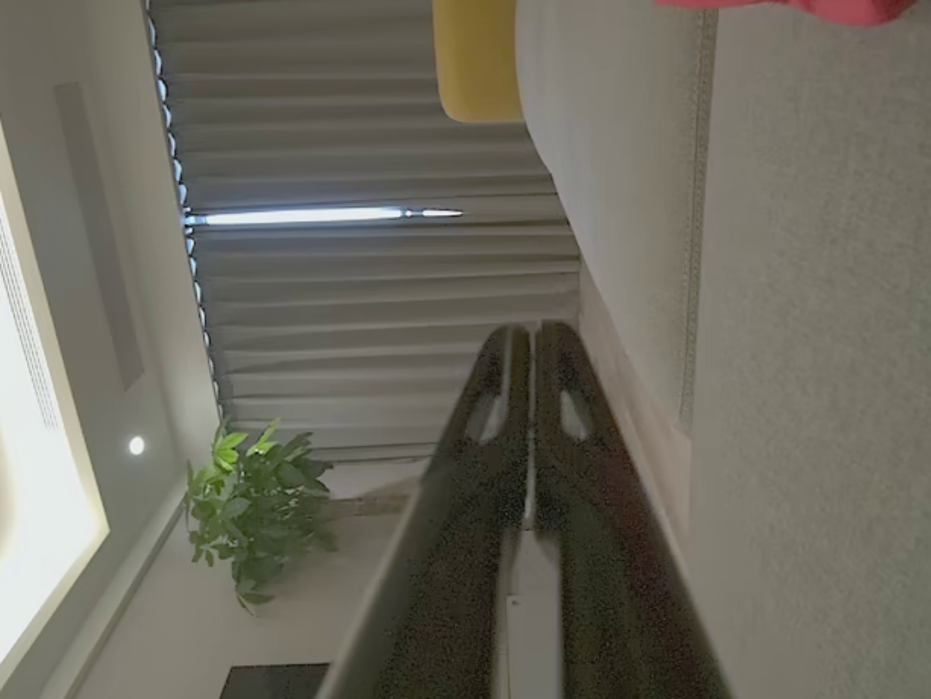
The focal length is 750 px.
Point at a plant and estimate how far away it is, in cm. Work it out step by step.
Location: (258, 490)
Edge pixels: (194, 559), (316, 460)
Size in the image = √((316 - 194)² + (559 - 460)²) = 157 px
Actual size ≈ 72.1 cm
Depth = focal length × actual size / size in the image = 750 × 72.1 / 157 = 344.4 cm
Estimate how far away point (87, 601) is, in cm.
324.8
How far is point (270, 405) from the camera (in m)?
4.19
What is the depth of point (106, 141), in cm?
359.8
